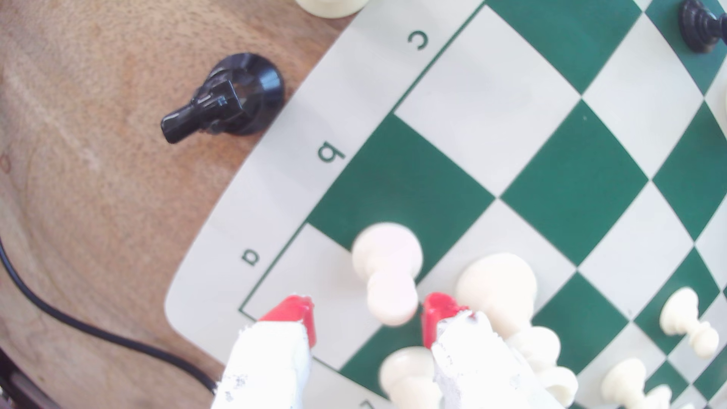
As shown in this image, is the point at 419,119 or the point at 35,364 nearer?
the point at 419,119

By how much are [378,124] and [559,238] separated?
62 mm

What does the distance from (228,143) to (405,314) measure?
6.3 centimetres

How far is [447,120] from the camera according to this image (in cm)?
11.6

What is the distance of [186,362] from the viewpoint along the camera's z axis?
5.62 inches

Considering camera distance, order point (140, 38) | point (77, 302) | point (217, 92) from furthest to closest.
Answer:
point (77, 302) → point (140, 38) → point (217, 92)

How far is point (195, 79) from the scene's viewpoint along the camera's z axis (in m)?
0.110

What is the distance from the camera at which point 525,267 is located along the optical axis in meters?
0.126

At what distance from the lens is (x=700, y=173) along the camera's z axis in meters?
0.122

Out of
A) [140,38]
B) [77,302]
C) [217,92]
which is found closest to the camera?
[217,92]

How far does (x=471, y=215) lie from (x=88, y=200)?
0.388ft

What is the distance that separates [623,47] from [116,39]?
146 mm

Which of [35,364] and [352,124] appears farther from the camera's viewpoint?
[35,364]

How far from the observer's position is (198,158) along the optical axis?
11.8 cm

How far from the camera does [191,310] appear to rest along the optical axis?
0.134 m

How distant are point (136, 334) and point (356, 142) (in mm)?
103

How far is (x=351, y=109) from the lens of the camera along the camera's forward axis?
11.5 cm

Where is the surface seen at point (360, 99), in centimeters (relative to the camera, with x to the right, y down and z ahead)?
(-0.5, -2.9, 11.4)

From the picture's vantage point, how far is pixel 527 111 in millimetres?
116

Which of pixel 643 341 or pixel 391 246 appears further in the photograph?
pixel 643 341

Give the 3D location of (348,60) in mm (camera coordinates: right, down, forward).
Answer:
(-8, -38, 110)

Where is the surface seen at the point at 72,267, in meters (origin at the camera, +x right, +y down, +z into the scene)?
(-0.110, 0.019, 0.129)
